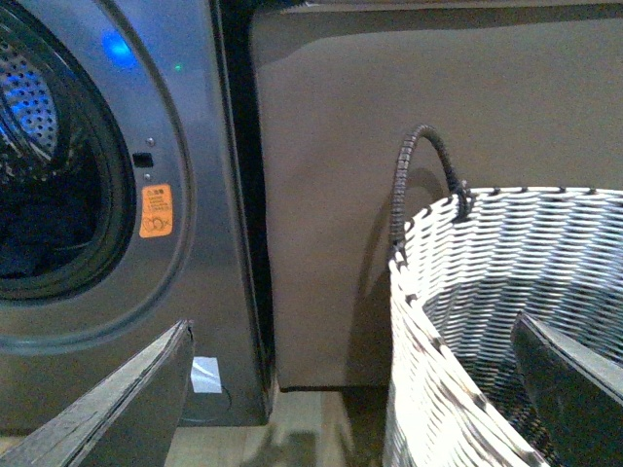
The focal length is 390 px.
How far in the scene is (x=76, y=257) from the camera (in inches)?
18.60

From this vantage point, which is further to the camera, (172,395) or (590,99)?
(590,99)

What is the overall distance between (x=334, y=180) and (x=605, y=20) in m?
0.280

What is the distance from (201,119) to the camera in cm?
36.7

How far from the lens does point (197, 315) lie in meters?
0.494

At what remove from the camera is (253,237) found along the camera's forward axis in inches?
18.82

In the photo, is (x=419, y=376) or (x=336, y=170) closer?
(x=419, y=376)

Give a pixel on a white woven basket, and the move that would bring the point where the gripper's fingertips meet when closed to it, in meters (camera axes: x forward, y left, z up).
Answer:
(506,264), offset (0.363, -0.226, -0.009)

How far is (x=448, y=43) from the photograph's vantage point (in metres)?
0.350

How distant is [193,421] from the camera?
61.5cm

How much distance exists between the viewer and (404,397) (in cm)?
28.7

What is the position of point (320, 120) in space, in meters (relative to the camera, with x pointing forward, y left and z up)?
(0.388, -0.009, 0.118)

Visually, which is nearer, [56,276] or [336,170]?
[336,170]

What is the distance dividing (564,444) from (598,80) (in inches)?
16.02

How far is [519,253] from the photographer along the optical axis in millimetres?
455

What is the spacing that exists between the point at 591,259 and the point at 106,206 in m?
0.562

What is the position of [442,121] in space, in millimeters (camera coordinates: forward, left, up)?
(385, -130, 117)

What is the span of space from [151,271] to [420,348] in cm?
34.8
